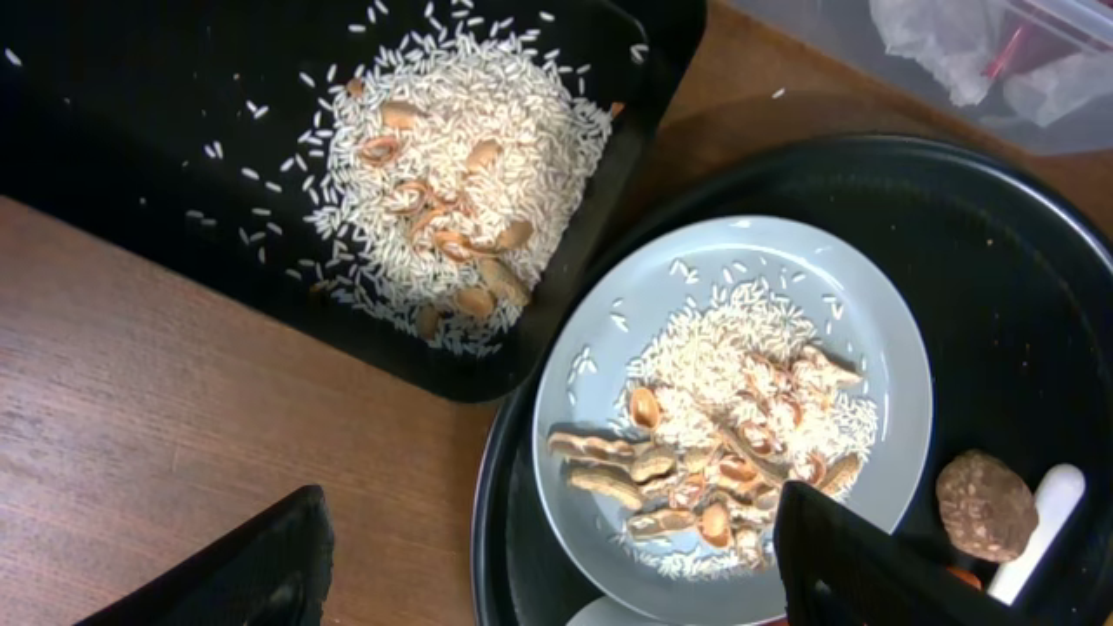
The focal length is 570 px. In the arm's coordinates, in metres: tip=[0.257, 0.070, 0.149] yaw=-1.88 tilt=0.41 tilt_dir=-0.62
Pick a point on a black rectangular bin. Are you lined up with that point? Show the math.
Black rectangular bin: pixel (174, 139)
Where the gripper would land: (513, 381)
Offset right in the picture: about -0.134 m
Offset up in the picture: about 0.093 m
Picture right, in the arm's axes = (cos(yaw), sin(yaw)) = (cos(-1.88), sin(-1.88)) = (-0.304, -0.953)
Picture up, in the arm's axes = (-sin(yaw), cos(yaw)) = (0.953, -0.304)
Move = offset right * picture right + offset up * picture up = -0.134 * (-0.304, -0.953) + 0.093 * (0.953, -0.304) = (0.129, 0.099) m
Target = tip + move = (0.257, 0.070) + (0.129, 0.099) = (0.386, 0.169) m
Length of the move = sqrt(0.129^2 + 0.099^2) = 0.163 m
Lined up (within 0.02 m)? 0.163 >= 0.02, so no
